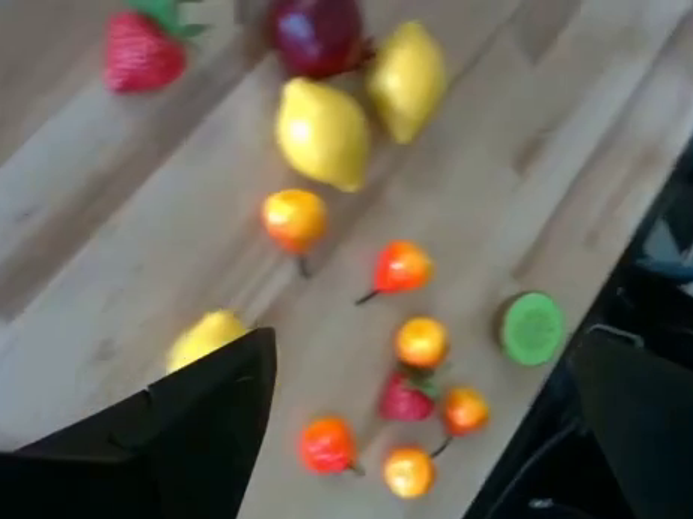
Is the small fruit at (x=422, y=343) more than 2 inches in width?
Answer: No
